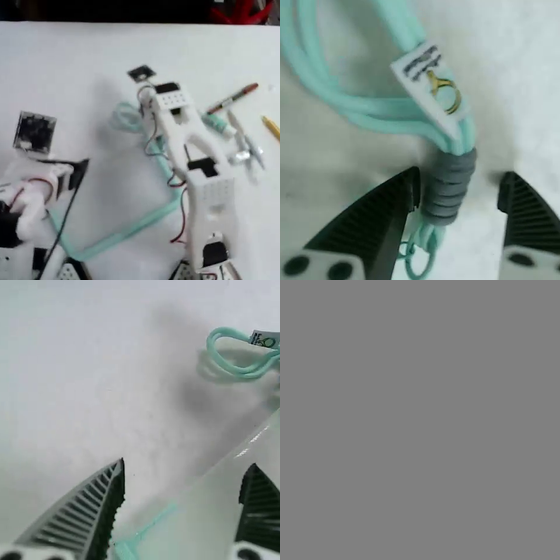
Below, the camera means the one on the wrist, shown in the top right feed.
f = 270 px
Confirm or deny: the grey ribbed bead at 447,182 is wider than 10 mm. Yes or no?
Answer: yes
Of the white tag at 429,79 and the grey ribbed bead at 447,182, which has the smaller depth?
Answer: The white tag is the nearer one.
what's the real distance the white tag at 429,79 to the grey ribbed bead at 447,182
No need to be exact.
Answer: Straight line: 50 mm.
